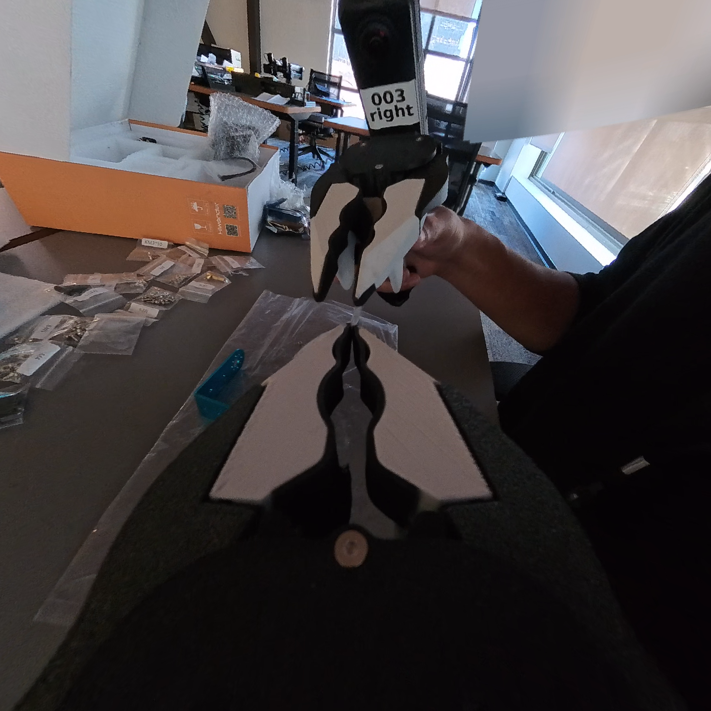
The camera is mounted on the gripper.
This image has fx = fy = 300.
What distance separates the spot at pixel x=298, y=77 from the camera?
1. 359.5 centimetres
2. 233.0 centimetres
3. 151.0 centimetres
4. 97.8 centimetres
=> 1
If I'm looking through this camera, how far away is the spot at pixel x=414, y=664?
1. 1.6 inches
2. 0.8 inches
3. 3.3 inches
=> 1
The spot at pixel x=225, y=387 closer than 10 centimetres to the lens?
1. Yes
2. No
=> 2
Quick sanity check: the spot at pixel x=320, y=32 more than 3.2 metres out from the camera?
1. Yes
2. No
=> 1
